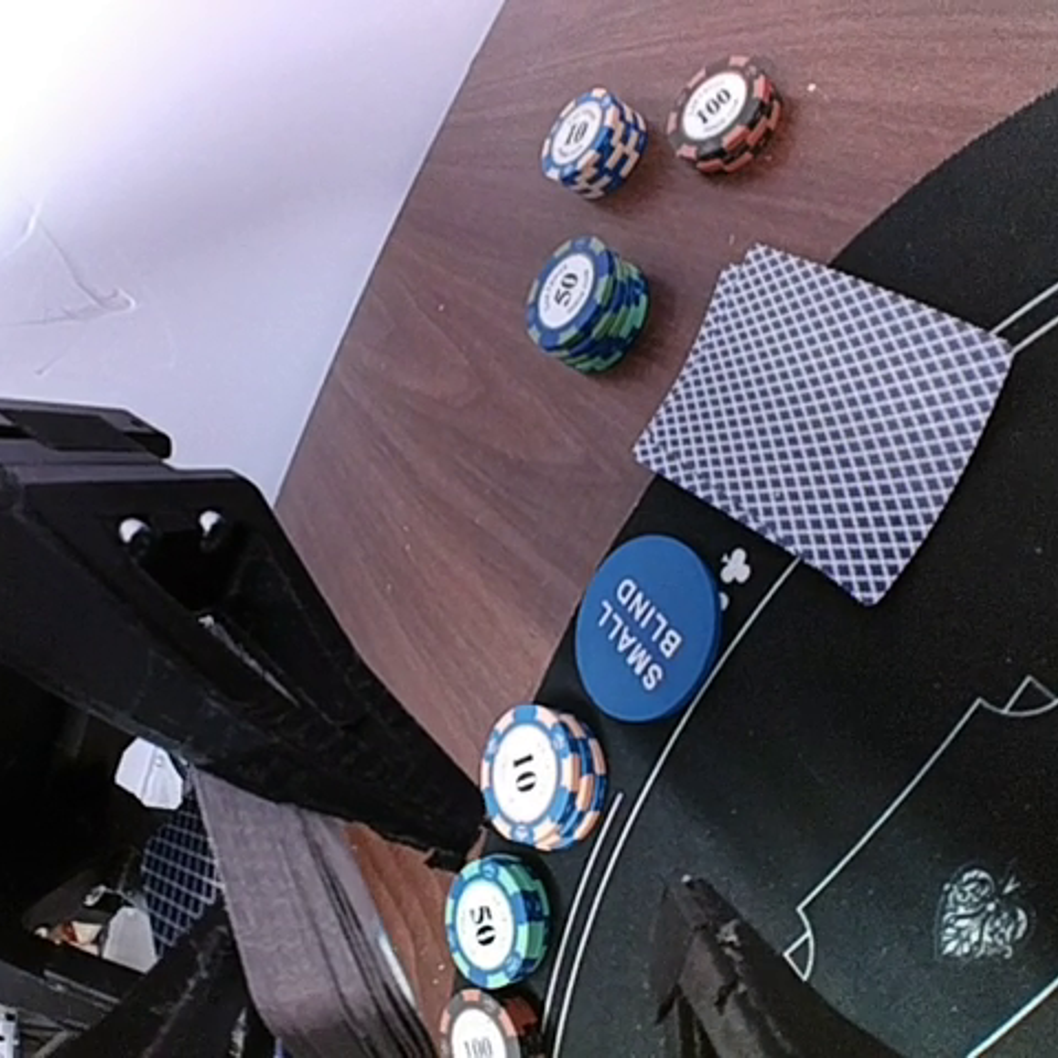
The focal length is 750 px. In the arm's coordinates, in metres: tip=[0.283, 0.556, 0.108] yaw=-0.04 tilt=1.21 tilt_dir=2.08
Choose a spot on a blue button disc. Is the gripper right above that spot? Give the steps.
Blue button disc: at (649, 618)
Spot straight below the gripper: (797, 888)
Offset right in the image ≈ -0.029 m
Offset up in the image ≈ 0.072 m
Image right, in the arm's axes = (cos(yaw), sin(yaw)) = (cos(-0.04), sin(-0.04)) = (0.999, -0.040)
Image up, in the arm's axes = (-sin(yaw), cos(yaw)) = (0.040, 0.999)
Move = offset right × image right + offset up × image up = -0.029 × (0.999, -0.040) + 0.072 × (0.040, 0.999) = (-0.026, 0.073) m
New position = tip + move = (0.283, 0.556) + (-0.026, 0.073) = (0.257, 0.629) m
Length of the move = √((-0.026)² + 0.073²) = 0.077 m
Lined up (within 0.02 m)? 0.077 ≥ 0.02, so no
